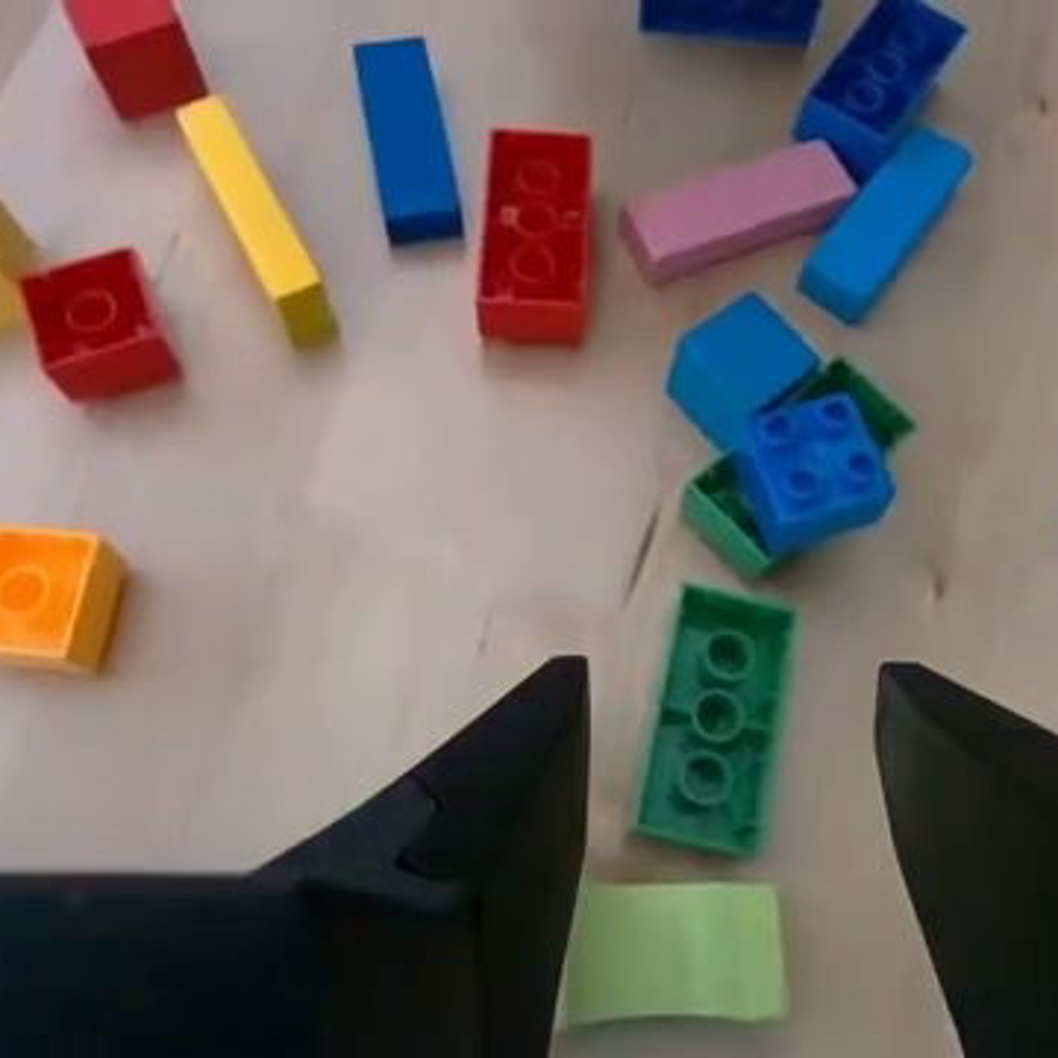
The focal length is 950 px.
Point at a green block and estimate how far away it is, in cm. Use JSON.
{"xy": [703, 797], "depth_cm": 23.2}
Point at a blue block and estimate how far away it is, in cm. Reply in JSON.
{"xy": [880, 230], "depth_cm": 30.5}
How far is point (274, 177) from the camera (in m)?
0.307
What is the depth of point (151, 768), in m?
0.242
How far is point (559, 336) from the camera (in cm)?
29.0
